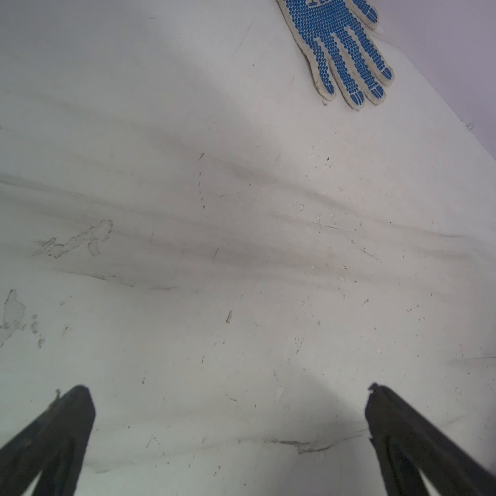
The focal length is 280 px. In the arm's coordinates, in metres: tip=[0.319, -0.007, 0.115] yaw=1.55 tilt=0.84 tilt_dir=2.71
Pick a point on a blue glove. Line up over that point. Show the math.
Blue glove: at (325, 26)
Where the gripper would land: (174, 367)
Error right in the picture: about 0.142 m
Error up in the picture: about 0.319 m
Picture right, in the arm's axes = (cos(yaw), sin(yaw)) = (cos(1.55), sin(1.55)) = (0.021, 1.000)
Picture up, in the arm's axes = (-sin(yaw), cos(yaw)) = (-1.000, 0.021)
Move = error right * picture right + error up * picture up = 0.142 * (0.021, 1.000) + 0.319 * (-1.000, 0.021) = (-0.316, 0.149) m
Target = tip + move = (0.319, -0.007) + (-0.316, 0.149) = (0.003, 0.142) m
Length of the move = sqrt((-0.316)^2 + 0.149^2) = 0.349 m
Already lined up (within 0.02 m)? 0.349 >= 0.02, so no
